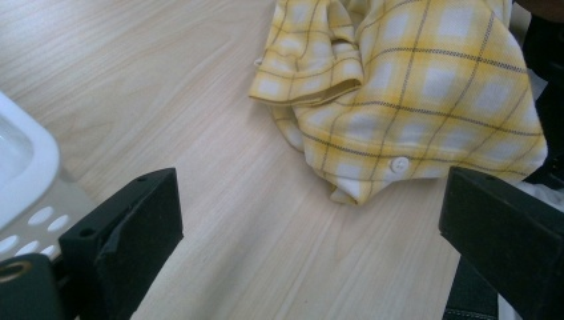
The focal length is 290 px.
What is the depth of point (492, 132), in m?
0.156
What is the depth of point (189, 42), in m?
0.228
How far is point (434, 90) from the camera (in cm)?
14.2
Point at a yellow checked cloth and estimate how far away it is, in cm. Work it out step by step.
Pixel: (390, 83)
Endpoints: (264, 102), (532, 102)
Size in the image = 532 - 264 = 268 px
Real size ≈ 14.8 cm
Depth = focal length · real size / size in the image = 290 · 14.8 / 268 = 16.0 cm
